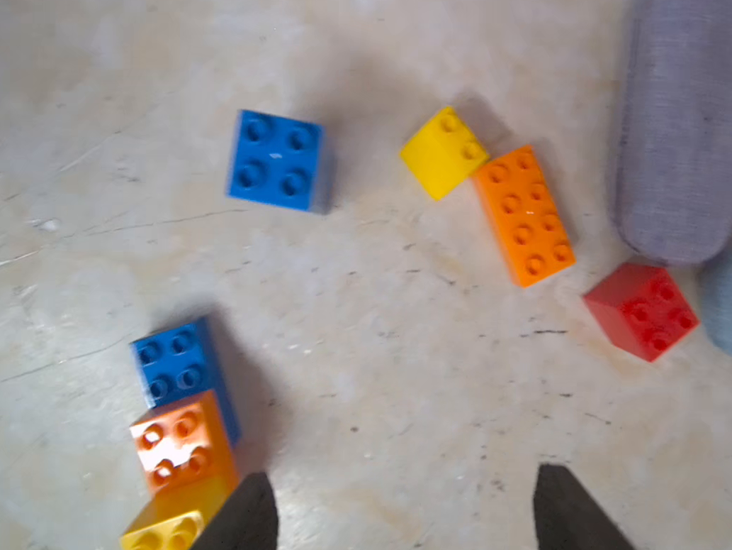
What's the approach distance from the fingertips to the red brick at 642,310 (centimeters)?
About 13 centimeters, forward only.
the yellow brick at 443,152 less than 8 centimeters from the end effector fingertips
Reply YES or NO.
NO
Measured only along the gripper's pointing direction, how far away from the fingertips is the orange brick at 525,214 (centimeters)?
17 centimeters.
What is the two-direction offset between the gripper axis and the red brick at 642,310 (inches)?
Shift 5 inches right and 2 inches down.
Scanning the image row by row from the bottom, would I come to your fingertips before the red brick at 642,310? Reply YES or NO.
YES.
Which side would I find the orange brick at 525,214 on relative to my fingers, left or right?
That's right.
